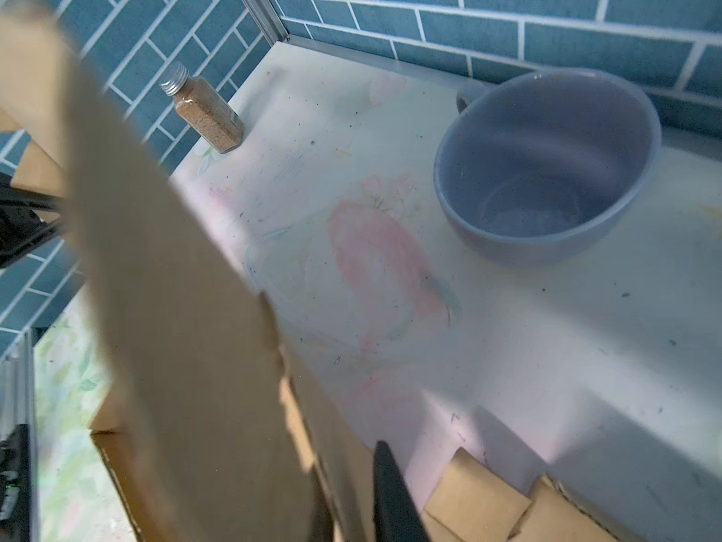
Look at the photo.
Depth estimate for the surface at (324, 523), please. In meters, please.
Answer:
About 0.063 meters.
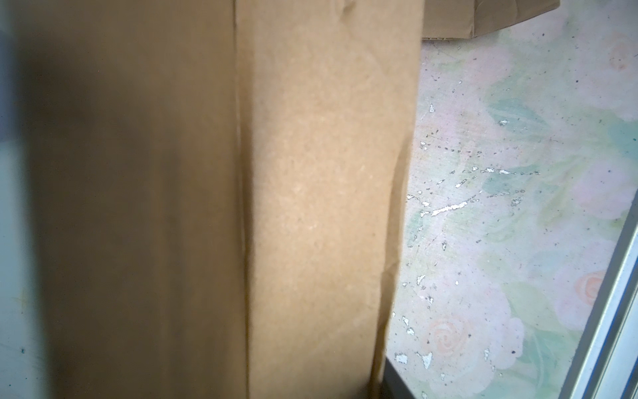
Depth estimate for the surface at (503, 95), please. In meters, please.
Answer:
About 0.201 meters.
